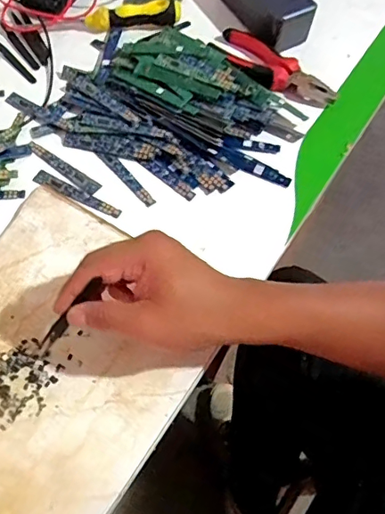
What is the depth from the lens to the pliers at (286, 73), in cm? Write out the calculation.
Opposite edges: (222, 36), (336, 99)
True span across the view ≈ 14.6 cm
Span in the image = √((336 − 222)² + (99 − 36)²) = 130 px
Focal length ≈ 500 px
Depth = focal length × true span / span in the image = 500 × 14.6 / 130 = 56.2 cm
